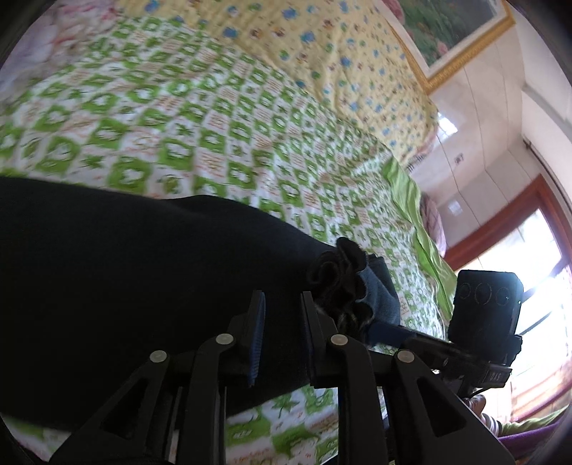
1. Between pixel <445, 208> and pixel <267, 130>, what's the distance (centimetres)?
~229.1 centimetres
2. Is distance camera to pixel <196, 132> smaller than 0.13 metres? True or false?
False
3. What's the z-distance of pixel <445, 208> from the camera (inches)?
~72.3 inches
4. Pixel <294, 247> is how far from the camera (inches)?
~8.1 inches
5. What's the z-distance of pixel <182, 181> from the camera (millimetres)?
~192 millimetres
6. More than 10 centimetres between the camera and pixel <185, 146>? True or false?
True
